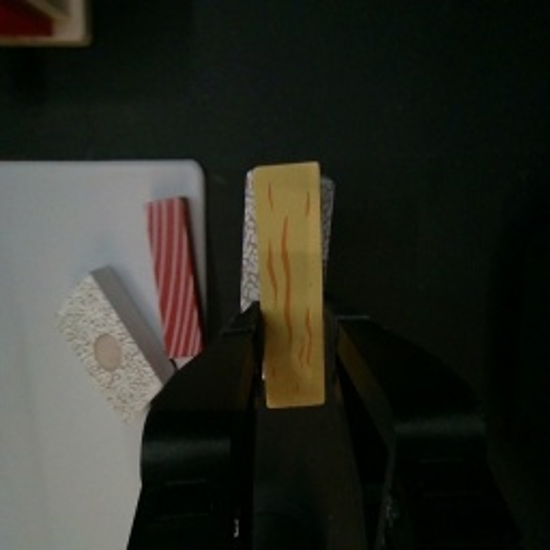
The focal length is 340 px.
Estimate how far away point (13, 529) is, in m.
0.277
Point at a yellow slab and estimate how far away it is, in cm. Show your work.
Position in the image: (288, 280)
Opposite edges: (259, 286), (322, 284)
Span in pixels = sqrt((322 - 259)**2 + (286 - 284)**2) = 63 px
Actual span ~ 2.4 cm
Distance from the camera = focal length * actual span / span in pixels = 340 * 2.4 / 63 = 13.0 cm
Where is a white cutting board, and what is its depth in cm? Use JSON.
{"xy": [69, 467], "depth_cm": 26.1}
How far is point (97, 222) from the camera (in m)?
0.230
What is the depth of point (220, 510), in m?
0.068
